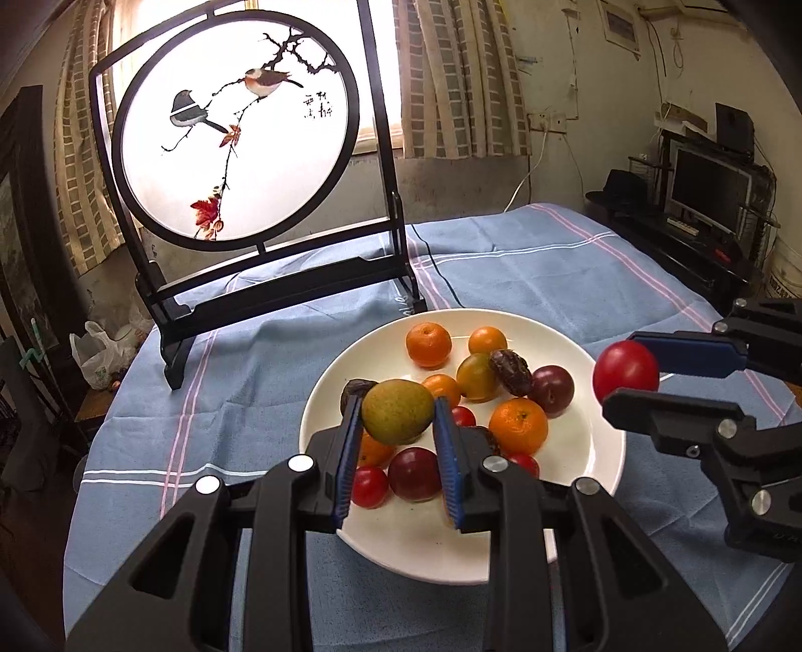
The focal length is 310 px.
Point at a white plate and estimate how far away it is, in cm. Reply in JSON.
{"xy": [597, 467], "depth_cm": 17.4}
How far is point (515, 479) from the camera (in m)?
0.070
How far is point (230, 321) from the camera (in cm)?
37.3
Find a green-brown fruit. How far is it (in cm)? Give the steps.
Pixel: (399, 412)
Endpoints: (361, 408), (433, 416)
Apparent size = sqrt((433 - 361)^2 + (416 - 408)^2) = 72 px
Physical size ≈ 2.7 cm
Distance = focal length * physical size / apparent size = 310 * 2.7 / 72 = 11.6 cm
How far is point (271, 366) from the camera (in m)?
0.333
